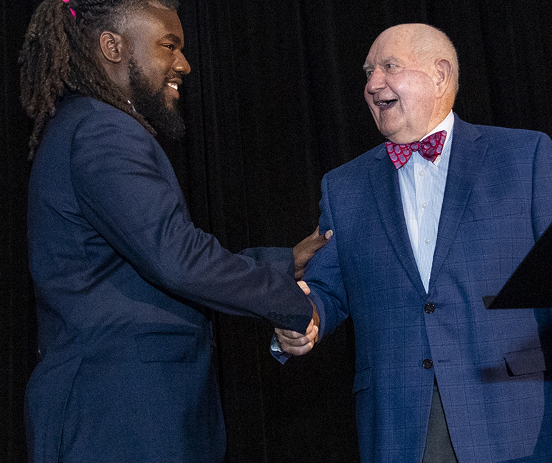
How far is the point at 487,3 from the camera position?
4028mm

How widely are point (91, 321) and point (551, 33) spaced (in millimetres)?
3329

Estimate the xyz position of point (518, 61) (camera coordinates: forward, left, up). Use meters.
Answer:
(4.02, -1.35, 0.95)

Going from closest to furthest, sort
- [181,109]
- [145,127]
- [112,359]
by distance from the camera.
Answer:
1. [112,359]
2. [145,127]
3. [181,109]

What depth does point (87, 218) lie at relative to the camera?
183cm

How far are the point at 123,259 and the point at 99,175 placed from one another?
218mm

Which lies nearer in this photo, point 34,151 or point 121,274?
point 121,274

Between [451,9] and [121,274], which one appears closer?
[121,274]

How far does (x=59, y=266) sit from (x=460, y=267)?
1.03 m

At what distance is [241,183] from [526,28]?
1.85 metres

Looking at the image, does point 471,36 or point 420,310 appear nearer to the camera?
point 420,310

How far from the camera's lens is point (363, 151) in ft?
12.6

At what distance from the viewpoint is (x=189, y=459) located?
175 centimetres

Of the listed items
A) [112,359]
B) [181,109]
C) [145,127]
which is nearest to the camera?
[112,359]

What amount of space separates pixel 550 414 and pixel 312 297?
745 mm

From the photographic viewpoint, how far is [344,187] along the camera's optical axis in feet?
7.64

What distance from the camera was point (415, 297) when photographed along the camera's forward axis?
6.53 ft

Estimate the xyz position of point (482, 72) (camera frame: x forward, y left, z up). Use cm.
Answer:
(395, -113, 87)

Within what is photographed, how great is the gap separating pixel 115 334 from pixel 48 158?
50 centimetres

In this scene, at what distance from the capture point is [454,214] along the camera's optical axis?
79.2 inches

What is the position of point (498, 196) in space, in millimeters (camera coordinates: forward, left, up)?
(2028, -620, 96)

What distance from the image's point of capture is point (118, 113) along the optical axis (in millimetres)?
1893

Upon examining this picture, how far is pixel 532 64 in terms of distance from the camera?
4.02m
